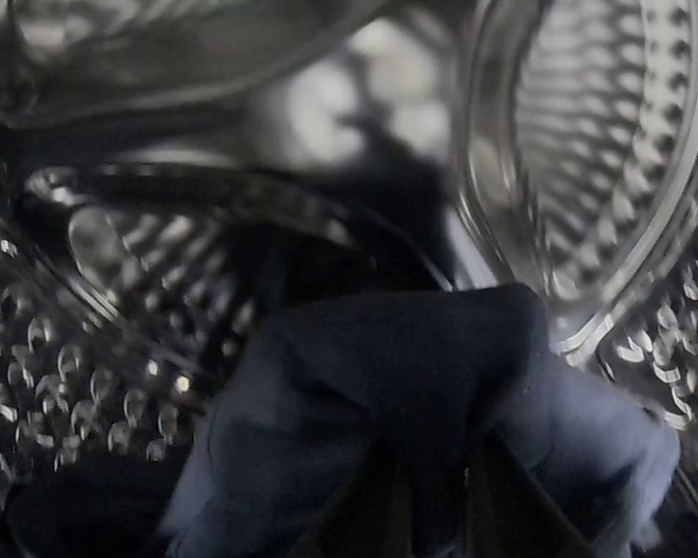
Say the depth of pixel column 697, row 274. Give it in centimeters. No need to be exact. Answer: 20 cm
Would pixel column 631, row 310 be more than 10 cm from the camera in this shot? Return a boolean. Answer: true
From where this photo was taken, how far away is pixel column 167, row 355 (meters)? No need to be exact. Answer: 0.26 m
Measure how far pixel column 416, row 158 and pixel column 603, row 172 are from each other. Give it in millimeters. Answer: 148 mm
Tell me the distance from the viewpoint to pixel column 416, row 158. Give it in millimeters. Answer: 168 mm
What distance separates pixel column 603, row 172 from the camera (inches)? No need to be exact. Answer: 8 in
